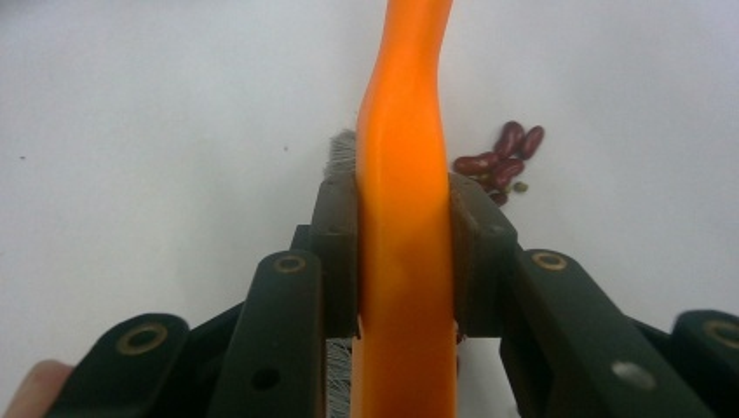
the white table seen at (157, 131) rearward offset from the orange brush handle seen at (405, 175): 10 centimeters
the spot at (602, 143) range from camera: 15 centimeters
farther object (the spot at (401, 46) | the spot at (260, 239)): the spot at (260, 239)
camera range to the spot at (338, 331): 8 centimeters
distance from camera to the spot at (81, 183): 18 centimeters
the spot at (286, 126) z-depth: 17 centimeters
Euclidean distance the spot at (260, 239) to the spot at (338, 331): 9 centimeters
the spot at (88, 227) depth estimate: 17 centimeters
